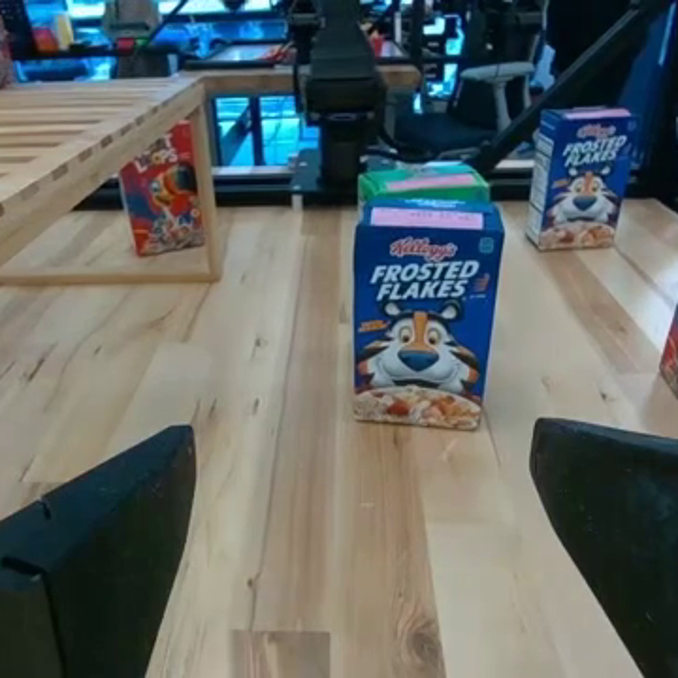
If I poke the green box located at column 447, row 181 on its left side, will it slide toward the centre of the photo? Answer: no
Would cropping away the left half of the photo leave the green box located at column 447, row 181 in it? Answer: yes
